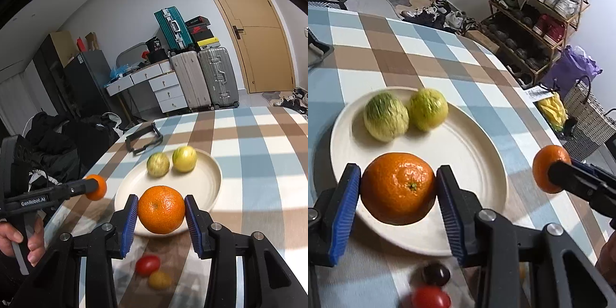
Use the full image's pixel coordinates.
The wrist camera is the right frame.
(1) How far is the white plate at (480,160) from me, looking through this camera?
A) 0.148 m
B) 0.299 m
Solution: B) 0.299 m
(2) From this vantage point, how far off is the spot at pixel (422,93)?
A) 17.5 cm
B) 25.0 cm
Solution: B) 25.0 cm
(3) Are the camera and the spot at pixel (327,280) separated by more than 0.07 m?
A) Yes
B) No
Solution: A) Yes
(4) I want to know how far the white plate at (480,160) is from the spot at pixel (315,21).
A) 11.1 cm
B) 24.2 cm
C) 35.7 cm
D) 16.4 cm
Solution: C) 35.7 cm
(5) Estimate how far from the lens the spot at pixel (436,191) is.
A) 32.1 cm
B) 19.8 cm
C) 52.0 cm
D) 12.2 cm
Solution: D) 12.2 cm
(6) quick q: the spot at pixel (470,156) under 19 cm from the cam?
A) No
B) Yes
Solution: A) No
